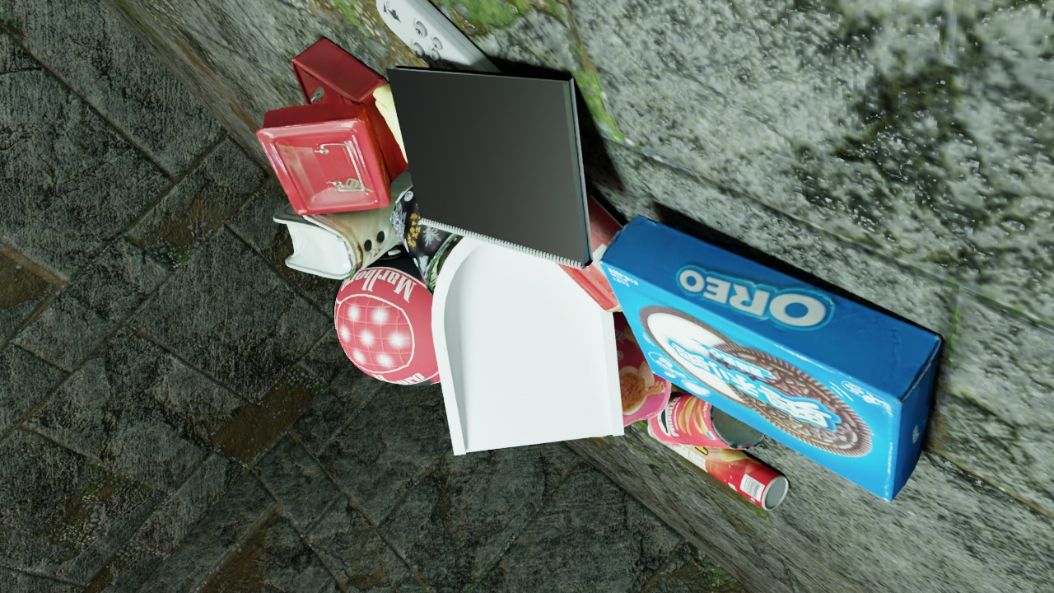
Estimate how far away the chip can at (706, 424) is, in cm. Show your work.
Edge pixels: (647, 426), (763, 434)
Physical span across the view ~ 13.6 cm
Span in pixels = sqrt((763 - 647)**2 + (434 - 426)**2) = 116 px
Focal length ~ 760 px
Distance from the camera = focal length * physical span / span in pixels = 760 * 13.6 / 116 = 89.1 cm
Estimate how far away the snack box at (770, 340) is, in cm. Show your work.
Edge pixels: (601, 267), (932, 398)
Physical span across the view ~ 27.9 cm
Span in pixels = sqrt((932 - 601)**2 + (398 - 267)**2) = 356 px
Distance from the camera = focal length * physical span / span in pixels = 760 * 27.9 / 356 = 59.6 cm
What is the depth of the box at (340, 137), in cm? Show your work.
Edge pixels: (326, 37), (326, 213)
Physical span across the view ~ 21.3 cm
Span in pixels = 213 - 37 = 176 px
Distance from the camera = focal length * physical span / span in pixels = 760 * 21.3 / 176 = 92.0 cm
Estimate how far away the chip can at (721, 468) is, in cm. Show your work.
Edge pixels: (664, 442), (772, 509)
Physical span across the view ~ 17.9 cm
Span in pixels = sqrt((772 - 664)**2 + (509 - 442)**2) = 127 px
Distance from the camera = focal length * physical span / span in pixels = 760 * 17.9 / 127 = 107.1 cm
